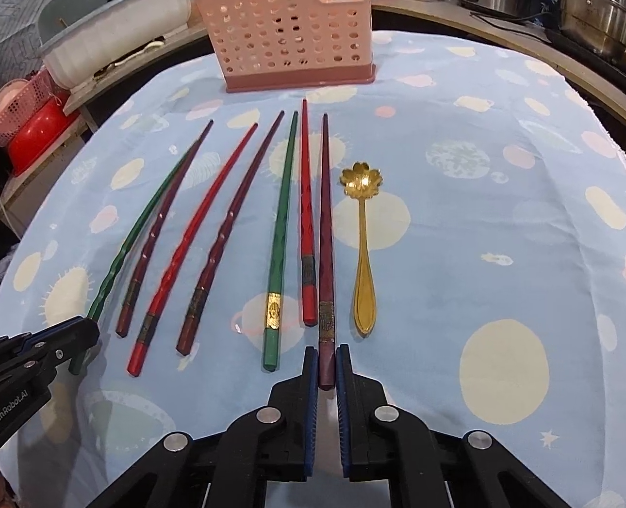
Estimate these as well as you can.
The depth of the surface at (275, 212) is 202 millimeters.
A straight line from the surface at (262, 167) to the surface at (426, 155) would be 129 millimeters long.
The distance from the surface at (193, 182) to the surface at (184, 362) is 151 millimeters.
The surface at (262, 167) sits 232 millimeters from the camera.
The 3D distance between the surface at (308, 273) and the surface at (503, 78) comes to 359 millimeters.
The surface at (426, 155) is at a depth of 213 millimeters.
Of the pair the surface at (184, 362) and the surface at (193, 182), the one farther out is the surface at (193, 182).
